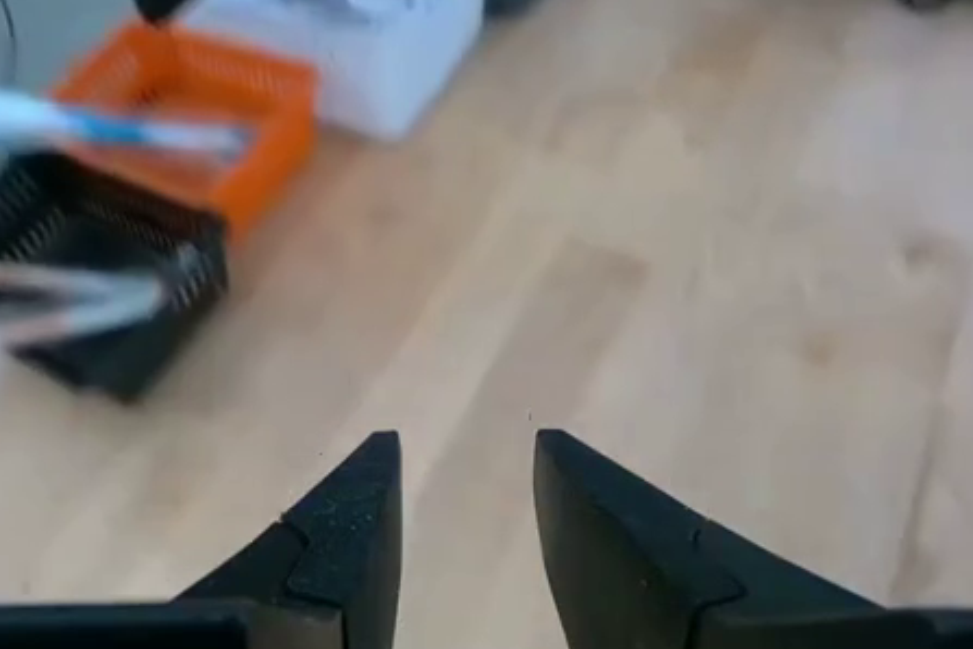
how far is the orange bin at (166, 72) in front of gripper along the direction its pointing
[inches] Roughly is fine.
16in
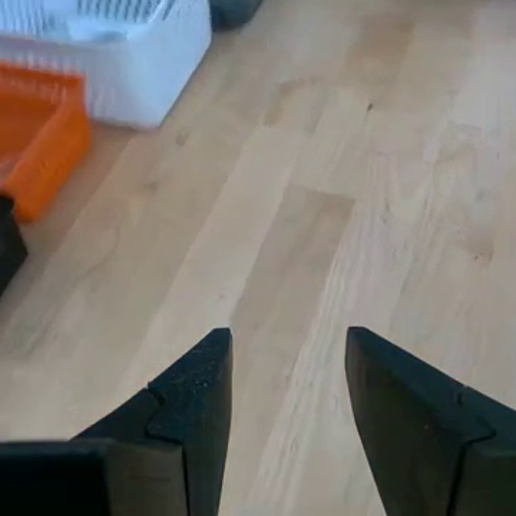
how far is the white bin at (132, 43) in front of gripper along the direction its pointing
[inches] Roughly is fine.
10in
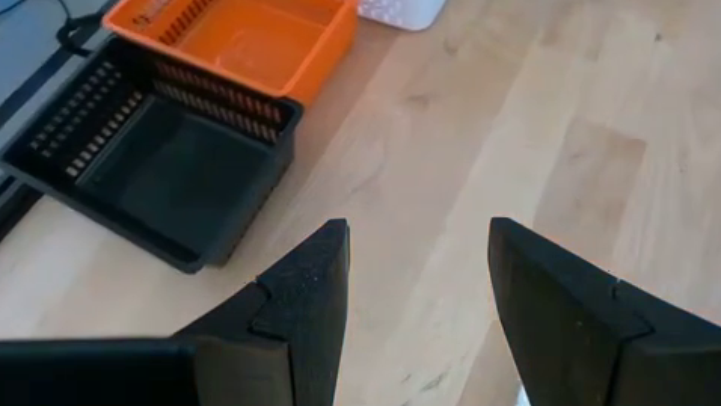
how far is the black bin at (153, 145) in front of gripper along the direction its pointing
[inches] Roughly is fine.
9in
